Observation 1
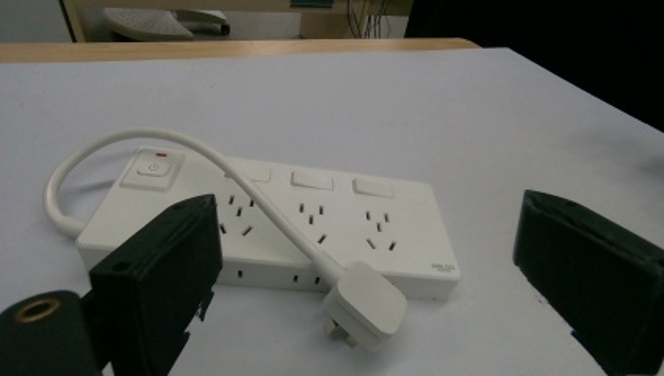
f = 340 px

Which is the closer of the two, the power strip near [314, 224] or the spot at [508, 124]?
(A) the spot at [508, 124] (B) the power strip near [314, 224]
B
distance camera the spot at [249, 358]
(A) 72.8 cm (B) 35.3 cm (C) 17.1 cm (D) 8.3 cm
C
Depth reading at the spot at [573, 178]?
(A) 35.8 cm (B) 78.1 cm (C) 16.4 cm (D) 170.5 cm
A
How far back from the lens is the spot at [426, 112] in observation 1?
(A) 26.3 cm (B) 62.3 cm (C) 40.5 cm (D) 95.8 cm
C
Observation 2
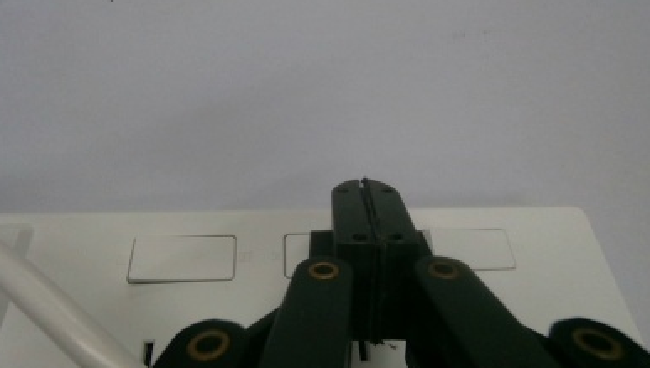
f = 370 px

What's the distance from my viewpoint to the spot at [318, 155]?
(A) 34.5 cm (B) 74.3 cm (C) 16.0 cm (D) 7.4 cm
C
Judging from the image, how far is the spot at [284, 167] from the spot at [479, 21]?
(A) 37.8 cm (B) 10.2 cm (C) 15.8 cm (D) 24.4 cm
C
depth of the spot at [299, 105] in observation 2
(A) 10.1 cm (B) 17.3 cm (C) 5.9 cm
B
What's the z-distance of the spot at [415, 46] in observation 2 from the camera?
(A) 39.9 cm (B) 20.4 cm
B
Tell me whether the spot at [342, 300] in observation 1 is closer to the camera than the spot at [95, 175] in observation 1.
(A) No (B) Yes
B
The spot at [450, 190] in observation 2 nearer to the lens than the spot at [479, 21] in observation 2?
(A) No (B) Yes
B
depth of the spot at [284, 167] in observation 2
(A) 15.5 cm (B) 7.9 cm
A
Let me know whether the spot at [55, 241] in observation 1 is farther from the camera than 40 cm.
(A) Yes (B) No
B
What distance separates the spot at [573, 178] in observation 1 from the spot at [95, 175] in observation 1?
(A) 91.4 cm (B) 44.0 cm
B
